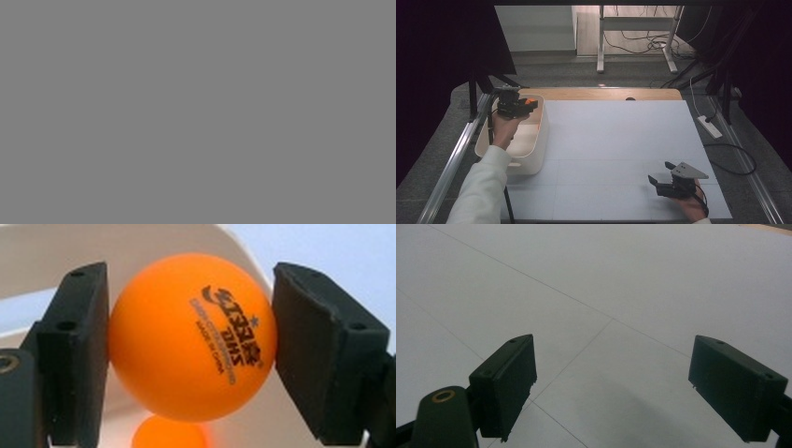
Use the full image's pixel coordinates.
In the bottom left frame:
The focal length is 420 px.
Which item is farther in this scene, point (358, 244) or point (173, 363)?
point (358, 244)

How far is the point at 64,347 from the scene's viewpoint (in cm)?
7.8

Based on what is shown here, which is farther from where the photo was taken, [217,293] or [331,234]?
[331,234]

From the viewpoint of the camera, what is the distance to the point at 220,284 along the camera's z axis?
105 mm

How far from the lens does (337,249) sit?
14.25 inches

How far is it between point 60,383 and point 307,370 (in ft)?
0.180

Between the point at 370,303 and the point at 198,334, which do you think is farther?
the point at 370,303

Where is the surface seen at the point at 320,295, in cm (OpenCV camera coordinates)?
(2.7, -0.9, 9.6)

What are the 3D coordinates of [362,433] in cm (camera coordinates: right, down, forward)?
(3.6, 2.1, 9.4)

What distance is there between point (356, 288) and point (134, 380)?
0.926ft

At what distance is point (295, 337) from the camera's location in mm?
103

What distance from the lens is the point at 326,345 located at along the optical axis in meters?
0.089

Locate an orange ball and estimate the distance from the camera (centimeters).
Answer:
(193,351), 9.9 centimeters

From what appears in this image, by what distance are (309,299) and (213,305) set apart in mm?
22

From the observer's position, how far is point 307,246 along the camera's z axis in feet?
1.176

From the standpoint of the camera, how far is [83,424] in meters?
0.085

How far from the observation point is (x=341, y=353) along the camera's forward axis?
85 mm

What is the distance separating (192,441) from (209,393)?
136 millimetres
